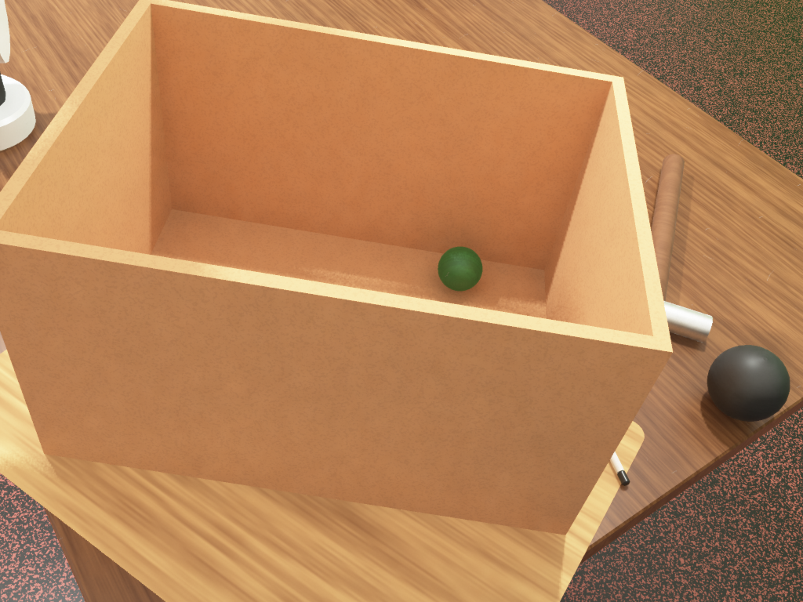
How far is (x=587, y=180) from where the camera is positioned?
0.68 meters

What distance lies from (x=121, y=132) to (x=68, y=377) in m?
0.21

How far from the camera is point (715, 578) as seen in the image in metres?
1.40

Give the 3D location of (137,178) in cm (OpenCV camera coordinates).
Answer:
(-22.5, -10.5, 68.1)

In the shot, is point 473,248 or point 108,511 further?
point 473,248

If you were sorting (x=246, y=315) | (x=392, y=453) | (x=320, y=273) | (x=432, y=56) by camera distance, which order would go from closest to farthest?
(x=246, y=315) → (x=392, y=453) → (x=432, y=56) → (x=320, y=273)

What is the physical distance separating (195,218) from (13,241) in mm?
354

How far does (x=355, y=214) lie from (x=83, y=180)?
0.921ft

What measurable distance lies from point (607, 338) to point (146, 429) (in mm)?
325

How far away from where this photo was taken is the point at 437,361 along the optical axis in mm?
479

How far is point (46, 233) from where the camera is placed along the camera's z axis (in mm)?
520

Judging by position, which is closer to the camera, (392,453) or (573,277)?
(392,453)

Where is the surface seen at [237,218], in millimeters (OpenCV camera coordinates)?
(-164, -83, 800)

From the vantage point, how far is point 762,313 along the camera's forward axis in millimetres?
812

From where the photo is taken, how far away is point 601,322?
57.0cm

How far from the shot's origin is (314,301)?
1.482 feet

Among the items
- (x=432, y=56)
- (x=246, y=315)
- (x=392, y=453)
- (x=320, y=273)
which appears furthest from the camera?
(x=320, y=273)

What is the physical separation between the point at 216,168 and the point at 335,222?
0.407 ft

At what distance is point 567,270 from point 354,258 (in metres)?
0.21

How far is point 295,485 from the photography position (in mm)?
598

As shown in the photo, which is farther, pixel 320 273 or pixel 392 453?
pixel 320 273

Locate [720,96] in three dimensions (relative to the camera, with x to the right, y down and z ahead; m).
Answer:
(1.021, -0.654, 2.559)

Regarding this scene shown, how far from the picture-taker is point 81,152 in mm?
554
